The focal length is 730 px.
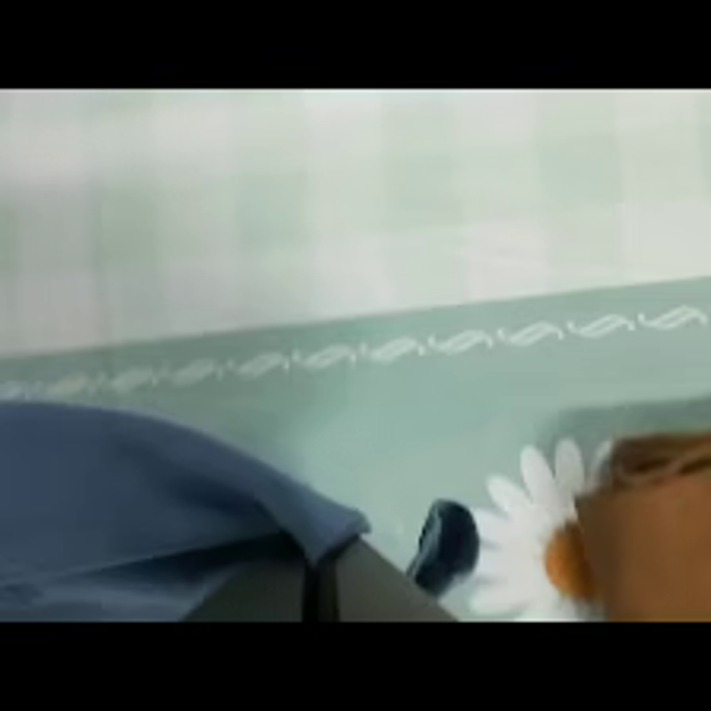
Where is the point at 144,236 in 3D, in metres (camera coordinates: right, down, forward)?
(-0.092, -0.089, 0.408)

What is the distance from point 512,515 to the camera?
0.383 m

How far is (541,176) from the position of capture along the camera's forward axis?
39.0 cm

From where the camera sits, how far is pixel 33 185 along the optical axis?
414 mm

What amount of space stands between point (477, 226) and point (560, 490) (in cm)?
14.7

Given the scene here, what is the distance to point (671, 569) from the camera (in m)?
0.319

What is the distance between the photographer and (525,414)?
38.5cm

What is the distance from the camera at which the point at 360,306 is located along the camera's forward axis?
397 millimetres

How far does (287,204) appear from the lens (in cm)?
40.2

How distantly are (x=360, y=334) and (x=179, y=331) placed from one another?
0.330 feet

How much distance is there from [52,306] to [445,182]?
9.03 inches

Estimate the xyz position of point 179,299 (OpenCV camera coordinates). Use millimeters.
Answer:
(-72, -53, 406)

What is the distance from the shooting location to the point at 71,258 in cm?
41.1

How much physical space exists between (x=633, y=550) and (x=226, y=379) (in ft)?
0.718

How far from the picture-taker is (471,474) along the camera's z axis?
386 millimetres

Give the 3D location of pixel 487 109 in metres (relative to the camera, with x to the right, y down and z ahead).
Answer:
(0.096, -0.154, 0.394)

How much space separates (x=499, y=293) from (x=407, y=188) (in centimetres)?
7.6

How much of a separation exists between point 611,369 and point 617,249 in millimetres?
64
